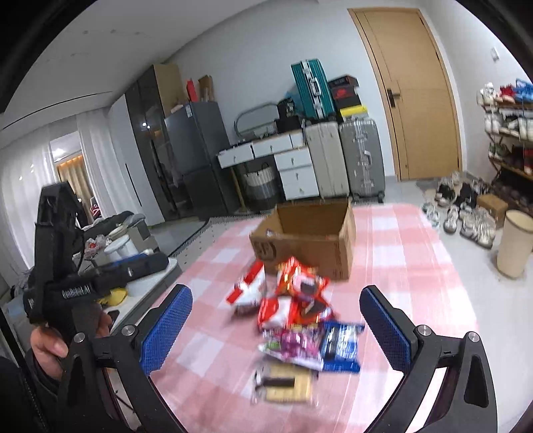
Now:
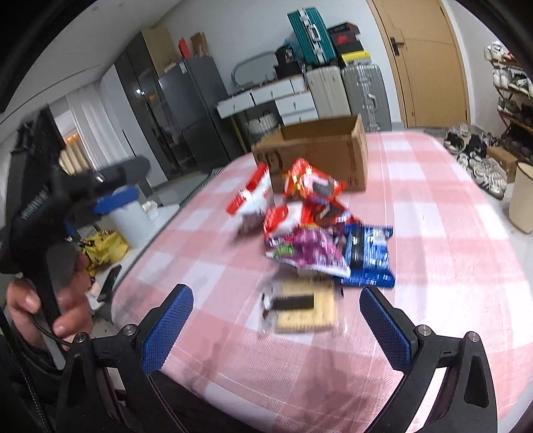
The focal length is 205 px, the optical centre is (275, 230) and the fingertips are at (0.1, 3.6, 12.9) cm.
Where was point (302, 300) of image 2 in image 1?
[285, 381]
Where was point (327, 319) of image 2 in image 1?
[304, 396]
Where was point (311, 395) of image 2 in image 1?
out of view
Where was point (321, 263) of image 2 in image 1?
[301, 357]
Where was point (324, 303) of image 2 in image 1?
[303, 384]
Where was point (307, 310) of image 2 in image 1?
[289, 388]
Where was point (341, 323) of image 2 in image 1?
[314, 399]
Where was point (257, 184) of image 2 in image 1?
[254, 278]
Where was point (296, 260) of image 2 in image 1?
[282, 353]
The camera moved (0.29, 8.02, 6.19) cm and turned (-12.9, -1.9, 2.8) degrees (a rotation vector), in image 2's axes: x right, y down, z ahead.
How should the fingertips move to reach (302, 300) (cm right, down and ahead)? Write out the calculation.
Same point in image 1: (285, 381)
Lens distortion: too large to triangulate
Depth ≈ 21.2 cm
Right of the camera ≈ 2.8 cm
Down from the camera ≈ 7.6 cm
From the fingertips = (right, down, depth) - fingertips = (2.8, 7.6, 21.2) - (0.1, 3.6, 12.9) = (2.7, 4.0, 8.3) cm
Between the fingers? no
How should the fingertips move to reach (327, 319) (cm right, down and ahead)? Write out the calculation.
Same point in image 1: (304, 396)
Lens distortion: too large to triangulate
Depth ≈ 19.1 cm
Right of the camera ≈ 5.3 cm
Down from the camera ≈ 9.1 cm
From the fingertips = (right, down, depth) - fingertips = (5.3, 9.1, 19.1) - (0.1, 3.6, 12.9) = (5.2, 5.5, 6.2) cm
Between the fingers? no
